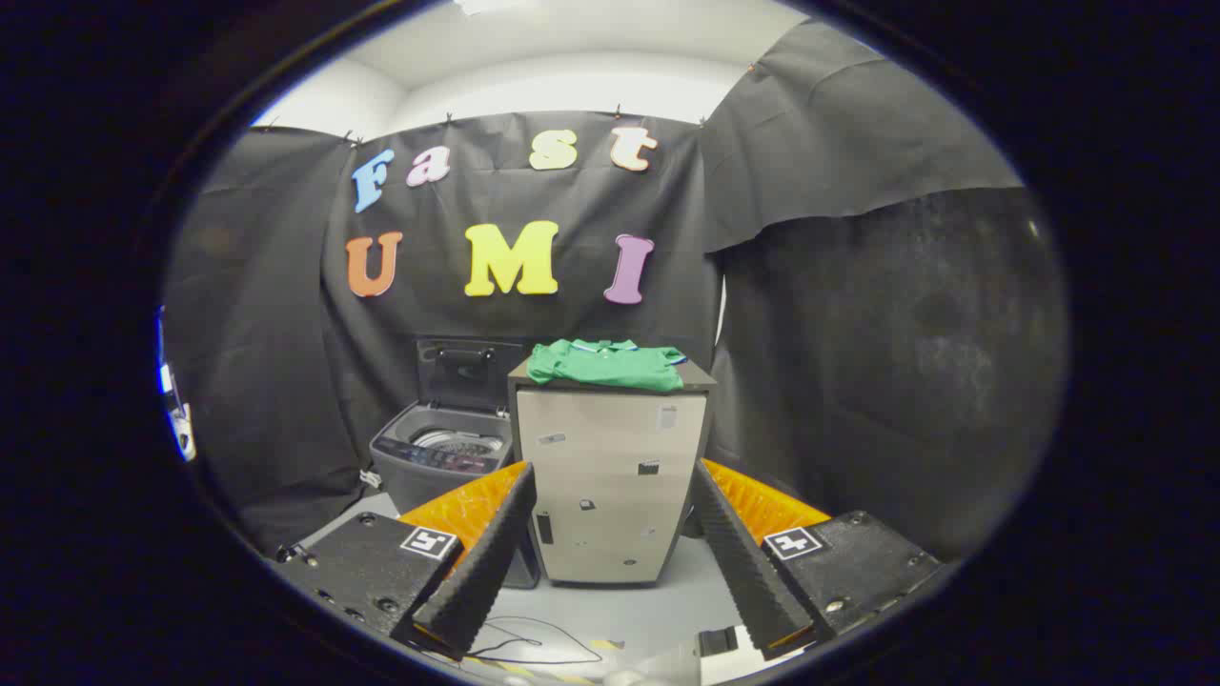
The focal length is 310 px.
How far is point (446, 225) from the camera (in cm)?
97.1
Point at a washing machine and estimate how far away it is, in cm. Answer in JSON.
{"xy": [441, 455], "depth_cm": 59.1}
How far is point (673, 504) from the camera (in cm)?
61.5
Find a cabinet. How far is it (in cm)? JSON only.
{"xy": [610, 475], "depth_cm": 58.2}
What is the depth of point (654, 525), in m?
0.632
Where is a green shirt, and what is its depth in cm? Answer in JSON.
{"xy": [606, 362], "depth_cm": 62.8}
